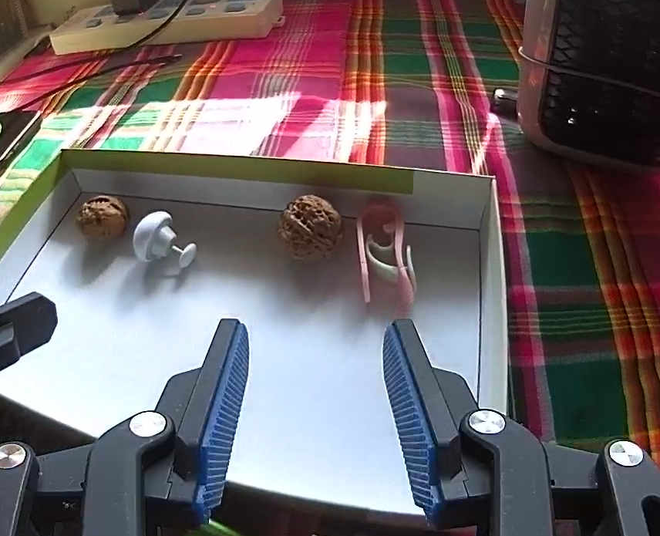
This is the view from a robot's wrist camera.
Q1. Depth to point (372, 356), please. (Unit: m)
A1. 0.191

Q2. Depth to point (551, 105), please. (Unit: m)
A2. 0.231

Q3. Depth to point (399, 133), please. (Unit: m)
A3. 0.284

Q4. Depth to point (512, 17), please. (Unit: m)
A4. 0.402

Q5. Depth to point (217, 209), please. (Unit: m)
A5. 0.246

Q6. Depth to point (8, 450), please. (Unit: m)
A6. 0.066

